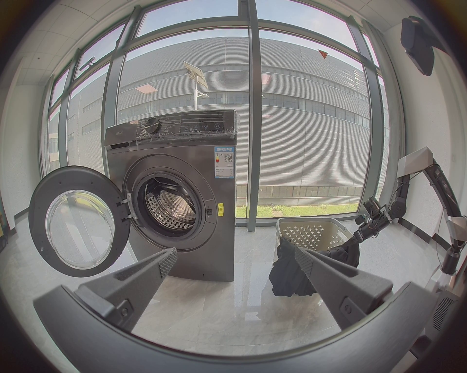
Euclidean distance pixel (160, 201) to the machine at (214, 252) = 13.8 in.
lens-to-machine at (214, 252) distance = 21.0 in.
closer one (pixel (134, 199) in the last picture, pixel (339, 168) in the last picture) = Pixel (134, 199) in the last picture.
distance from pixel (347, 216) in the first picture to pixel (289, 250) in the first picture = 54.4 in.
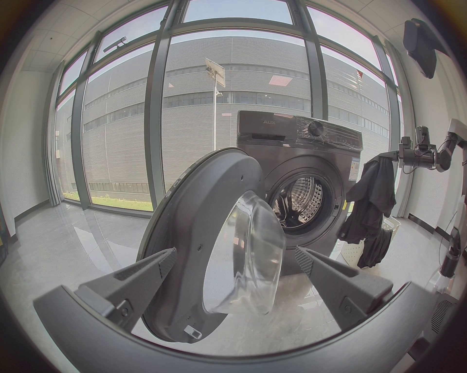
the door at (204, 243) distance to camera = 5.4 in.
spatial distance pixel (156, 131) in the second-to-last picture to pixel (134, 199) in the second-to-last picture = 12.7 in.
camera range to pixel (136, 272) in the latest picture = 2.0 in.
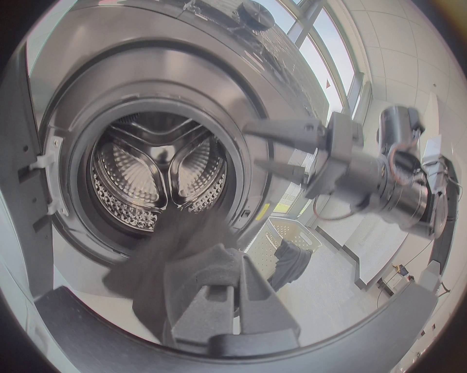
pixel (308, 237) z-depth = 28.9 in.
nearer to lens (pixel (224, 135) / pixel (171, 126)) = Pixel (224, 135).
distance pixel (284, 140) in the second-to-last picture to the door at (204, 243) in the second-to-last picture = 16.6 in.
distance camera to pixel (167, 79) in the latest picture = 4.5 in.
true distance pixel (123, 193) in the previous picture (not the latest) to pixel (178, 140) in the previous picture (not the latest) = 37.4 in.
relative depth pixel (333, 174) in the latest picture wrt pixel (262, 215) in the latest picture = -10.1 in.
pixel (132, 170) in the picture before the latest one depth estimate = 42.6 in.
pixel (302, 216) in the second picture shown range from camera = 22.6 in.
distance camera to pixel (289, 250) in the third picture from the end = 16.5 in.
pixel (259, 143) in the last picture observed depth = 8.8 in.
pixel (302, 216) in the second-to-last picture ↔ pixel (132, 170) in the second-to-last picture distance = 59.3 in.
